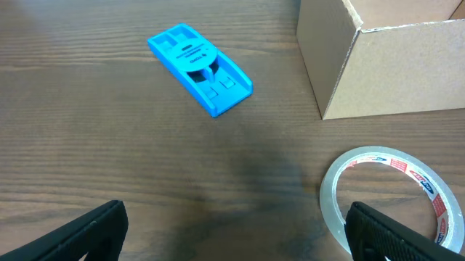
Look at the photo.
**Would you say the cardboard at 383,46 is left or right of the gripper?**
right

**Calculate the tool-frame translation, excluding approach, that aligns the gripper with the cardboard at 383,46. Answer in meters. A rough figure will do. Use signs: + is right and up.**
[0.10, 0.05]

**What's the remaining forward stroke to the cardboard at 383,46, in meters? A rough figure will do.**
0.10

